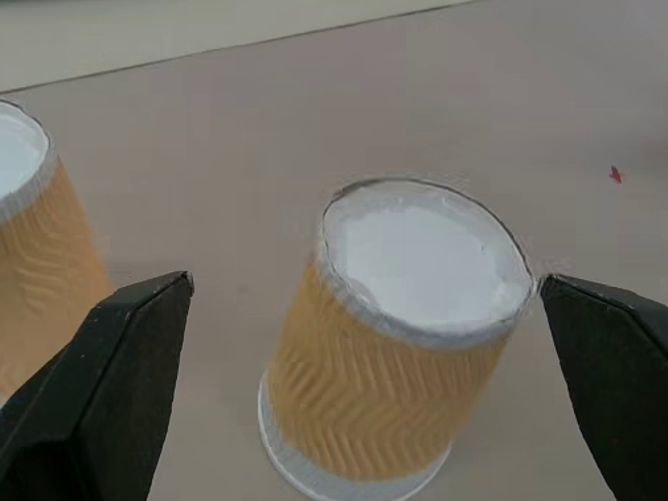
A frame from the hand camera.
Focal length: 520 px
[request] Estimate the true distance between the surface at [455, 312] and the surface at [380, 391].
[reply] 2.7cm
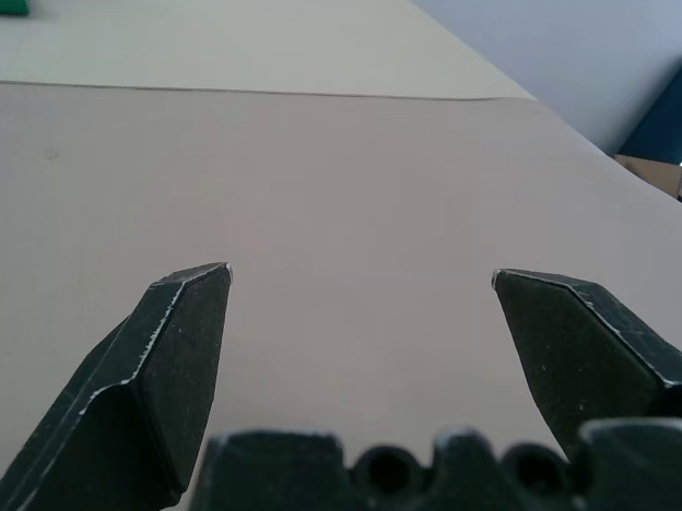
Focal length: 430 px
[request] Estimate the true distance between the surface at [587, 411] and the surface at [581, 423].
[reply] 0.3cm
